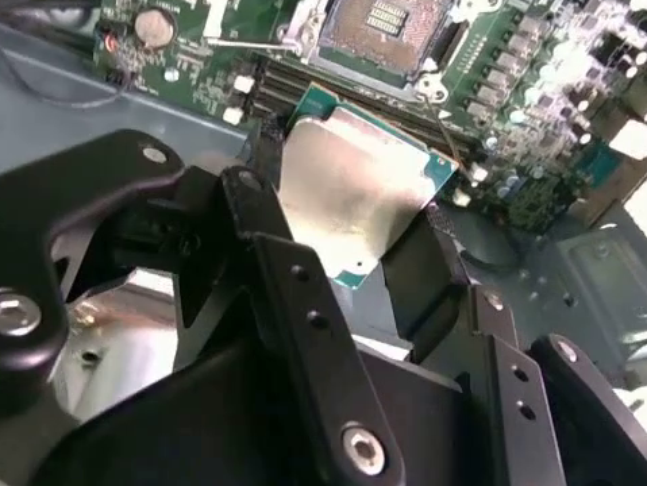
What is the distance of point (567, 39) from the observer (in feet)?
0.933

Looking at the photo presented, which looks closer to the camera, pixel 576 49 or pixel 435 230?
pixel 435 230

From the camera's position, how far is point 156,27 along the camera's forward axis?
0.275 m

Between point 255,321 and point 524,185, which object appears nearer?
point 255,321

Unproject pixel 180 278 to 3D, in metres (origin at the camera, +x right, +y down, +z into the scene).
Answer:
(-0.030, 0.007, 0.112)

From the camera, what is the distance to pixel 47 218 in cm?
7.8

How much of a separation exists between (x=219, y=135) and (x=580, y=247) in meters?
0.212

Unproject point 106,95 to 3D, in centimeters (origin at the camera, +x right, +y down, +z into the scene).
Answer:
(-12.1, -8.2, 29.0)

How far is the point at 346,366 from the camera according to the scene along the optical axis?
2.98 inches

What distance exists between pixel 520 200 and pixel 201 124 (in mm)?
208

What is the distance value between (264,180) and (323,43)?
18.7 cm

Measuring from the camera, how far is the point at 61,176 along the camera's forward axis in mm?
87

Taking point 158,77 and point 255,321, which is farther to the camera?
point 158,77

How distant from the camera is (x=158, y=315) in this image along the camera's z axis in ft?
1.465

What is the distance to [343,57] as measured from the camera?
28.9 cm

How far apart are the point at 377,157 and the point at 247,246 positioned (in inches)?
2.41

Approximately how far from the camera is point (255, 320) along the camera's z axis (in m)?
0.086

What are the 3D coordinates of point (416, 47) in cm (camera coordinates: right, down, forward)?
(5.0, -10.5, 28.4)

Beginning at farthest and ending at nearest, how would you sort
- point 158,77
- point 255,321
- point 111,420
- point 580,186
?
point 580,186 > point 158,77 > point 255,321 > point 111,420

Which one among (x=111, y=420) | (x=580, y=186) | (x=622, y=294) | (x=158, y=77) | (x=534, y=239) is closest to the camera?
(x=111, y=420)

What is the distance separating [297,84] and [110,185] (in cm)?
22.3

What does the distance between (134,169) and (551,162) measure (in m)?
0.295

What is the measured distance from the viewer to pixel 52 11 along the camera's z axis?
11.39 inches
